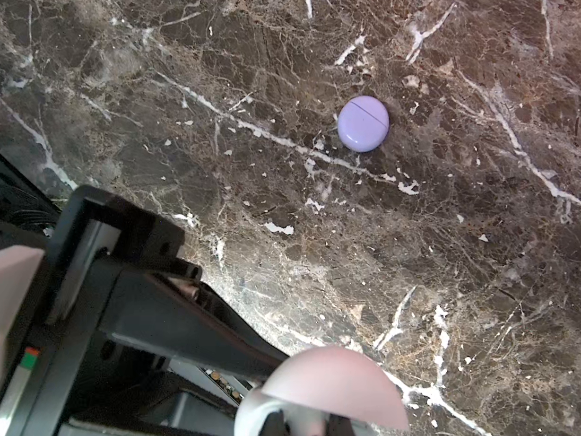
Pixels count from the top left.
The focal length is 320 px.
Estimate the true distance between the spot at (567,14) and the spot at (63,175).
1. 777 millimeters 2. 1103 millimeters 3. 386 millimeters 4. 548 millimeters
4.
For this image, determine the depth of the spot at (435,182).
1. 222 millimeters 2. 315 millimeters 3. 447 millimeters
2.
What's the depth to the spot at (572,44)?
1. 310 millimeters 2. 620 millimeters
1.
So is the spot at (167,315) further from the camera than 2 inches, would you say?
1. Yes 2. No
1.
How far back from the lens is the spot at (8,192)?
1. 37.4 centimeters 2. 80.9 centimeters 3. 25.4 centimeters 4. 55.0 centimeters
1.
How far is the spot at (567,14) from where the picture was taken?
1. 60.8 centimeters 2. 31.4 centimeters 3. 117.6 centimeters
2.
